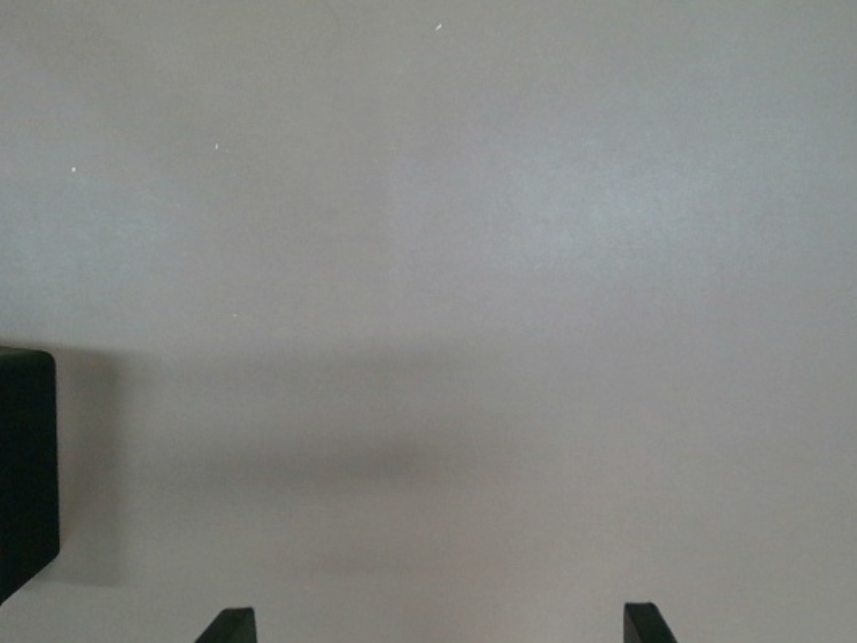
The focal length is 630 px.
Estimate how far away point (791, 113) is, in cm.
55.7
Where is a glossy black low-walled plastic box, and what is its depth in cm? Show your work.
Position in the image: (12, 471)
Edges: (11, 348), (11, 595)
Size in the image = 595 − 348 = 247 px
True size ≈ 22.7 cm
Distance = focal length × true size ÷ size in the image = 630 × 22.7 ÷ 247 = 57.9 cm
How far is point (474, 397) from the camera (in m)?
0.61
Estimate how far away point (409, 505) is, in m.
0.64
